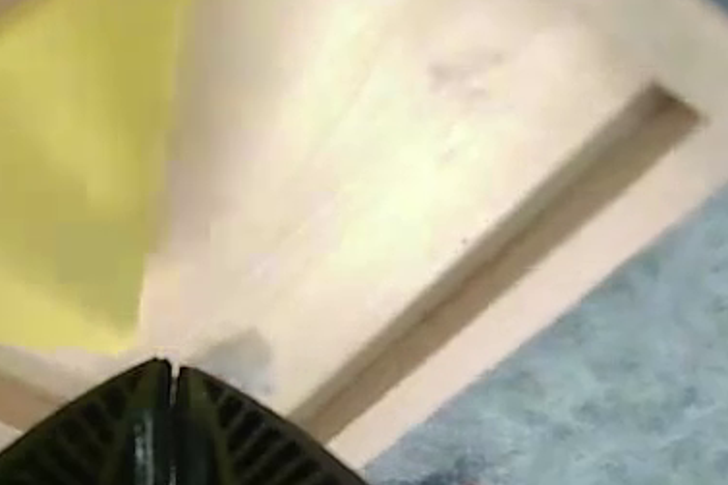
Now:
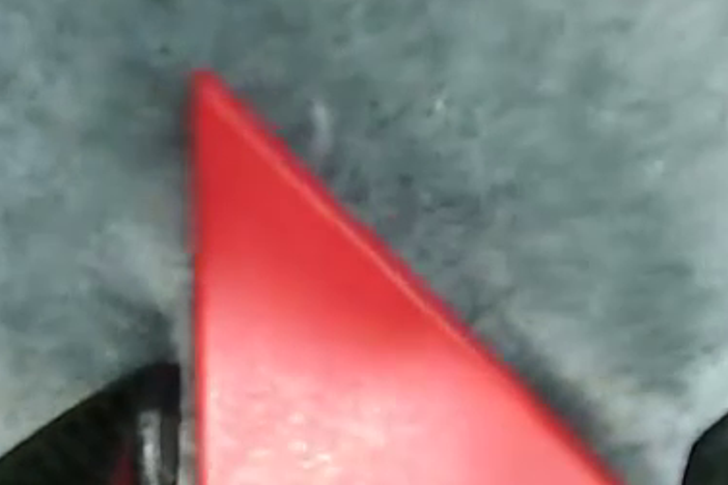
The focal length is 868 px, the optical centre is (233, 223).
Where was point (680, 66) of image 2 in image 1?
out of view
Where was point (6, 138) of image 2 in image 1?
out of view
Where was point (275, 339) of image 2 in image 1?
out of view
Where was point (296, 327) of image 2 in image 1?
out of view
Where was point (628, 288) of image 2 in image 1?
out of view
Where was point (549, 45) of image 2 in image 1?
out of view
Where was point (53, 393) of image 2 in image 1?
out of view
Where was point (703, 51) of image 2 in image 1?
out of view
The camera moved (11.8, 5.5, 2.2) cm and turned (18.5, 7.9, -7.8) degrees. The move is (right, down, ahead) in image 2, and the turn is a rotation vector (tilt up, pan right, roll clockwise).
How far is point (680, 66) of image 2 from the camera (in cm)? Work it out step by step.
Same point in image 1: out of view, so can't triangulate
Depth: about 10.4 cm
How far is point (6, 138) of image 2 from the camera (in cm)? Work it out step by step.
Same point in image 1: out of view, so can't triangulate
Depth: about 10.3 cm
